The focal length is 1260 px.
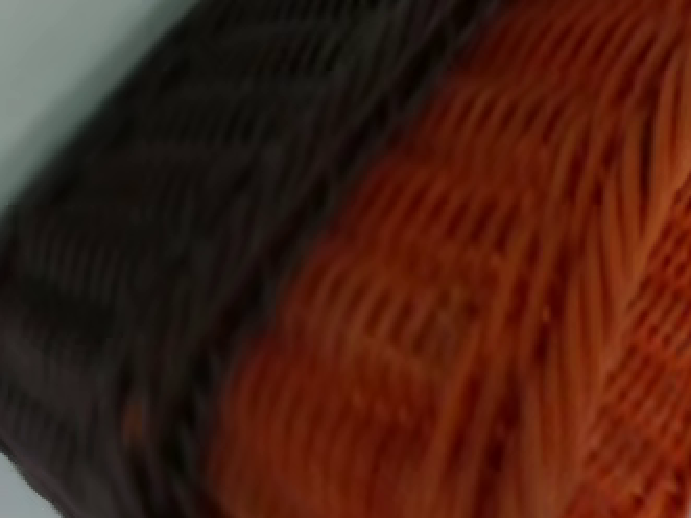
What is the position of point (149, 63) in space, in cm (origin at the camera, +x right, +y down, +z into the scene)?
(-4.9, -4.9, 31.2)

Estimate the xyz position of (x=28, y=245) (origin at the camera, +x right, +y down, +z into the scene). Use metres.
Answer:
(-0.070, -0.003, 0.278)

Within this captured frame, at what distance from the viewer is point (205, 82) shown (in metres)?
0.286

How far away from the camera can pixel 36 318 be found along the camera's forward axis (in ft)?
0.843

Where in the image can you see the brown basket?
[232, 232]

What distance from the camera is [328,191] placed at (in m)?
0.235

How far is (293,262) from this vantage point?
9.10 inches

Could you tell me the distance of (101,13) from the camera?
29.7 centimetres

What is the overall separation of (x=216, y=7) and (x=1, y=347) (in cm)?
10.2

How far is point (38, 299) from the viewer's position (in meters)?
0.261

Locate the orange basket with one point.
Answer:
[589,232]

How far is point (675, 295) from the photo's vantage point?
45.0 centimetres

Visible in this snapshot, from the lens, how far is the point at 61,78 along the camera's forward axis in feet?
0.962
